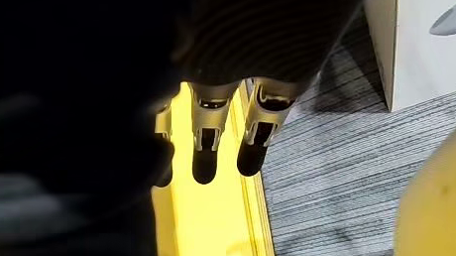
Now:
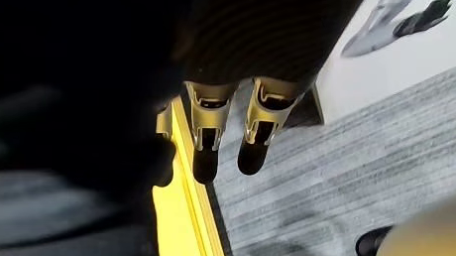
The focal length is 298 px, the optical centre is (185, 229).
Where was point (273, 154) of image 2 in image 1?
[329, 139]
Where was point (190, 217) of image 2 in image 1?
[243, 191]
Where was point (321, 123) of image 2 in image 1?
[388, 110]
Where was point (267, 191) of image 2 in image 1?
[318, 176]
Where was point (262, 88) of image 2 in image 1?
on the gripper
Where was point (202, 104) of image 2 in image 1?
on the gripper
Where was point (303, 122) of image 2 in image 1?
[367, 108]
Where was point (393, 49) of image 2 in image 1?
out of view
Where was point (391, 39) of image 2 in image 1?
out of view
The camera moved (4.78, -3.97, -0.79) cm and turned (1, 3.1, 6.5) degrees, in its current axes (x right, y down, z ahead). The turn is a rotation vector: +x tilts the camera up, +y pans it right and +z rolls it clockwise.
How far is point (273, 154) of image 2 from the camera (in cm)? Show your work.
In image 1: (329, 139)
Lens distortion: small
With the camera's turn undone = (329, 139) rotated by (-1, -3.1, -6.5) degrees = (299, 132)
Shift in x = 299 − 273 = 26 px
Pixels from centre = 299 − 185 = 114 px
Depth = (focal length × move right − pixels from centre × move ahead) / shift = (298 × 4.78 − 114 × (-0.79)) / 26 = (1424.44 − (-90.06)) / 26 = 1514.5 / 26 = 58.2 cm
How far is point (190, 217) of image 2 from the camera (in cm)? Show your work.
In image 1: (243, 191)
Lens distortion: small
With the camera's turn undone = (243, 191) rotated by (-1, -3.1, -6.5) degrees = (222, 191)
Shift in x = 222 − 190 = 32 px
Pixels from centre = 222 − 185 = 37 px
Depth = (focal length × move right − pixels from centre × move ahead) / shift = (298 × 4.78 − 37 × (-0.79)) / 32 = (1424.44 − (-29.23)) / 32 = 1453.67 / 32 = 45.4 cm
